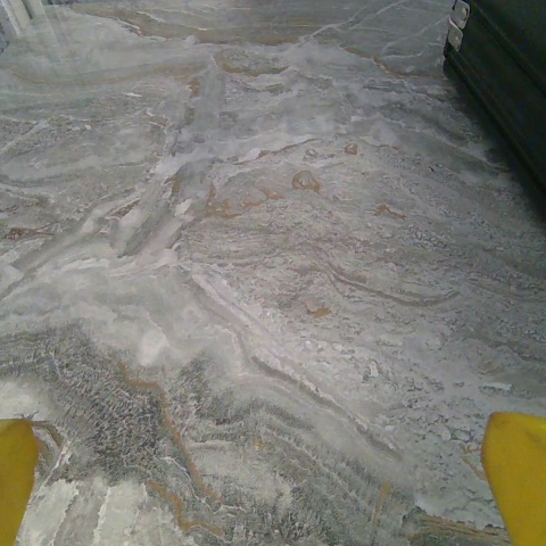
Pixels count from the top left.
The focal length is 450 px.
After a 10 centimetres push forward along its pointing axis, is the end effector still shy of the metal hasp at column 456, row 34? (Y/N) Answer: Y
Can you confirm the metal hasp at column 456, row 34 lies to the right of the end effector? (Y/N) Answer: Y
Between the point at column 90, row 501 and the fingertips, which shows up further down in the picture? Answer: the point at column 90, row 501
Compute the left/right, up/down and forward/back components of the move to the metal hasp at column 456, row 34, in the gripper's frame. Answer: right by 10.5 centimetres; up by 8.2 centimetres; forward by 19.0 centimetres
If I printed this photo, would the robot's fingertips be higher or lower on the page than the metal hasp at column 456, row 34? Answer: lower
